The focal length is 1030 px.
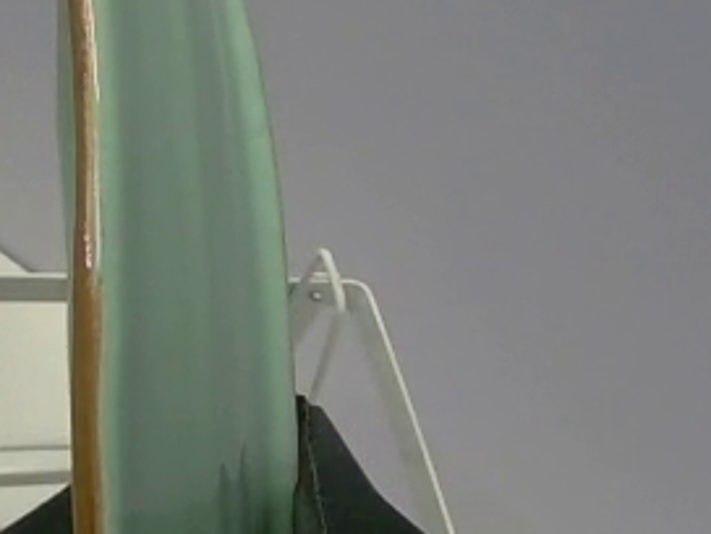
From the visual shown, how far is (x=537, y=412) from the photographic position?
0.470m

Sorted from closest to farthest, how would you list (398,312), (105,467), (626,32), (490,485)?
1. (105,467)
2. (626,32)
3. (398,312)
4. (490,485)

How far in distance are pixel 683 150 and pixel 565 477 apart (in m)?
0.181

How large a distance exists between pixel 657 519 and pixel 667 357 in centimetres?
9.4

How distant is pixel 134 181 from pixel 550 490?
44.1 centimetres

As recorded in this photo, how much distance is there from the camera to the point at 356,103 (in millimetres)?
421

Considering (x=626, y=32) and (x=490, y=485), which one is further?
(x=490, y=485)

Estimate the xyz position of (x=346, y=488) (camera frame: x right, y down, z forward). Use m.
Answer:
(-0.001, 0.023, 0.107)

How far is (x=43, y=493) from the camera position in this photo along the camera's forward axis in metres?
0.493

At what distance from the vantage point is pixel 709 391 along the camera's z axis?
16.57 inches

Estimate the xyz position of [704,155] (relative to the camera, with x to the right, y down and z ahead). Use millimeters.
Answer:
(120, -38, 367)

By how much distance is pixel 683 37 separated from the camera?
1.140ft

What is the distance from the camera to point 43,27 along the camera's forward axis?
1.585 feet

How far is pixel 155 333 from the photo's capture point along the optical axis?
0.084 m

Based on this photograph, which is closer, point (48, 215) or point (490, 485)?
point (490, 485)

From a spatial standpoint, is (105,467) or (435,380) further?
(435,380)

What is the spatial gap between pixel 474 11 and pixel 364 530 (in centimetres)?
30.7

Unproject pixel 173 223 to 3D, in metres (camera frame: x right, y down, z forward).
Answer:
(-0.016, -0.004, 0.091)

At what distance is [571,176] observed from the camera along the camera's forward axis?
0.395 meters

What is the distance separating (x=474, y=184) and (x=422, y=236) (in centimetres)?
3.9

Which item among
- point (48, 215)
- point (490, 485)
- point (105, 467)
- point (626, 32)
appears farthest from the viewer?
point (48, 215)

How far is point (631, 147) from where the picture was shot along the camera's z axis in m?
0.378

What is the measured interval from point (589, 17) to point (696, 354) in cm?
14.3
